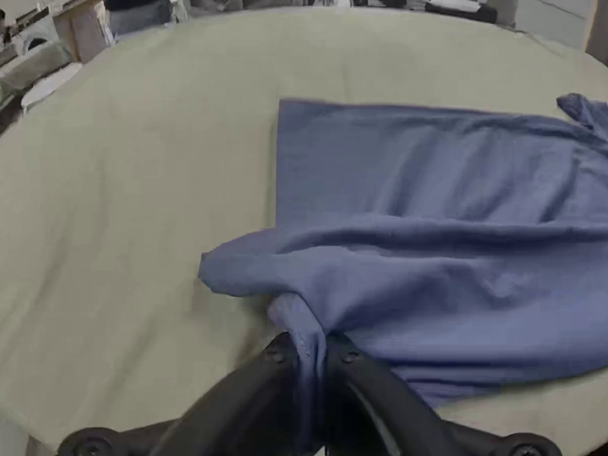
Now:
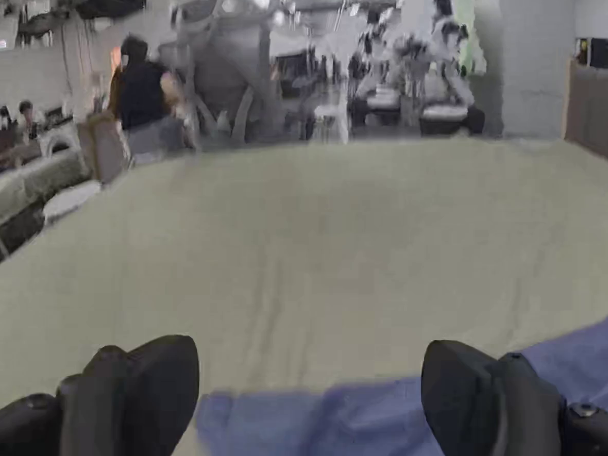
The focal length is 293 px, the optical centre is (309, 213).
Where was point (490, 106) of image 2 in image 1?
[504, 8]
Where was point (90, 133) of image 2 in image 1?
[69, 25]
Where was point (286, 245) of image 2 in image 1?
[305, 88]
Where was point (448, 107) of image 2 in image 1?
[459, 0]
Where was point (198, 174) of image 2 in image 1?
[192, 37]
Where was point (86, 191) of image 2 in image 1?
[66, 73]
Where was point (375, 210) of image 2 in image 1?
[402, 65]
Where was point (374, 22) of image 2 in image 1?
out of view
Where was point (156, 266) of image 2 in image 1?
[149, 119]
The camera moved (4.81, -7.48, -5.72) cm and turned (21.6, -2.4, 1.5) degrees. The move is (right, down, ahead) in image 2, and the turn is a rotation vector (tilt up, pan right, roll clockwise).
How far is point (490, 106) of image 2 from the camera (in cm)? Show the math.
Match in image 1: (504, 8)
Lens distortion: too large to triangulate
Depth: about 288.0 cm
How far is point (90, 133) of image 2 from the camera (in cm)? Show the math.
Match in image 1: (69, 25)
Lens distortion: too large to triangulate
Depth: about 191.4 cm
